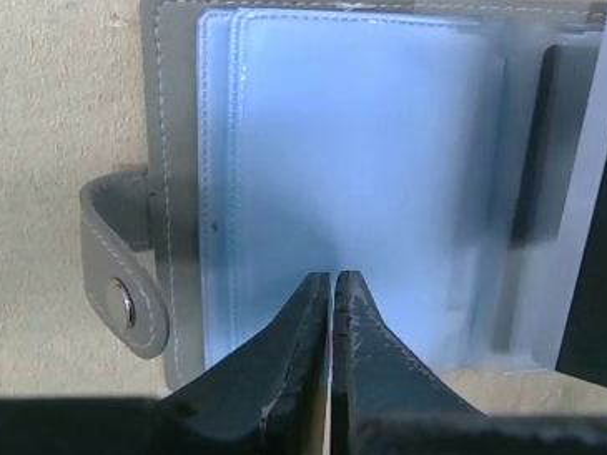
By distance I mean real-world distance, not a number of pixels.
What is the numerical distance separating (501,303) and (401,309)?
0.090 feet

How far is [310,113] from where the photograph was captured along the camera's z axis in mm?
142

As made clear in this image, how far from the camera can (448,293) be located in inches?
6.52

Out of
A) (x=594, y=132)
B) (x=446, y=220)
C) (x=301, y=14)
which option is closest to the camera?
(x=594, y=132)

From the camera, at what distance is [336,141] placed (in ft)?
0.48

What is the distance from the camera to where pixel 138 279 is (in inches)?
4.87

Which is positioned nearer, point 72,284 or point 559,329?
point 559,329

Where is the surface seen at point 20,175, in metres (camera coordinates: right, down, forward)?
(-0.063, -0.012, 0.151)

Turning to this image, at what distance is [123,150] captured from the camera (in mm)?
151

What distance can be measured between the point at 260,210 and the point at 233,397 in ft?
0.24

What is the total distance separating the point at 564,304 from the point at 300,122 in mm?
68

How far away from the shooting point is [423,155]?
14.8 centimetres

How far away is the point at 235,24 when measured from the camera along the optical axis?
132mm

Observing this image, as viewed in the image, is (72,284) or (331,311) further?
(72,284)

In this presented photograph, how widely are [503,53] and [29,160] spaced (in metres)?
0.11

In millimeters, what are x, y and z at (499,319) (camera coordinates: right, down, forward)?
(53, 25, 172)

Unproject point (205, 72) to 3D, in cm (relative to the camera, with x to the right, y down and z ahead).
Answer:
(-2.1, -3.3, 13.7)

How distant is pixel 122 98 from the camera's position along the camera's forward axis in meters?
0.15

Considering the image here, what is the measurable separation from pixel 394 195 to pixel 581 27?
0.06 m

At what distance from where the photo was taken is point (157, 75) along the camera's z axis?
142 mm

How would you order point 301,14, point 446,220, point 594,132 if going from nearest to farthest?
point 594,132
point 301,14
point 446,220

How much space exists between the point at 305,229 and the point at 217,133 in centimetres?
3.1

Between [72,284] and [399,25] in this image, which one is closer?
[399,25]
